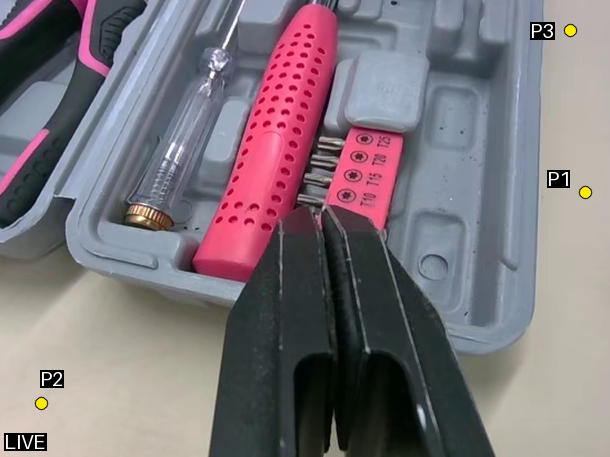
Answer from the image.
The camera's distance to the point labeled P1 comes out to 133 millimeters.
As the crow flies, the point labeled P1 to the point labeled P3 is 76 millimeters.
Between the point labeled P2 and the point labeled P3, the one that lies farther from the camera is the point labeled P3.
